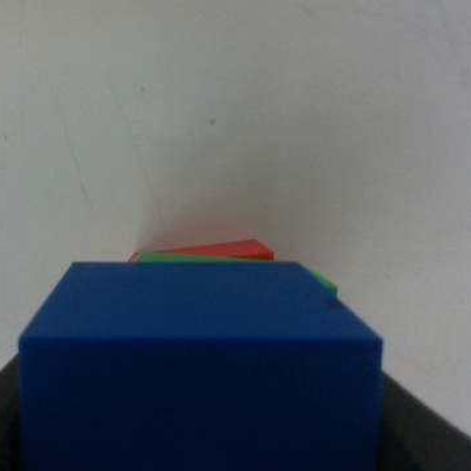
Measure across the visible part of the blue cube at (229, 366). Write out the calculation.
Real size ≈ 6.0 cm
Edge pixels: (20, 366), (380, 366)
Apparent size = 380 - 20 = 360 px
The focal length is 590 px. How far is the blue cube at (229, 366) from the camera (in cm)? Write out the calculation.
Distance from the camera = focal length * real size / apparent size = 590 * 6.0 / 360 = 9.8 cm
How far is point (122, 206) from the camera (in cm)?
24.2
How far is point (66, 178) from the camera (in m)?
0.241
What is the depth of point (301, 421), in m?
0.101
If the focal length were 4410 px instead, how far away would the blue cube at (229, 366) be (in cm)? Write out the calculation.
Distance from the camera = focal length * real size / apparent size = 4410 * 6.0 / 360 = 73.5 cm
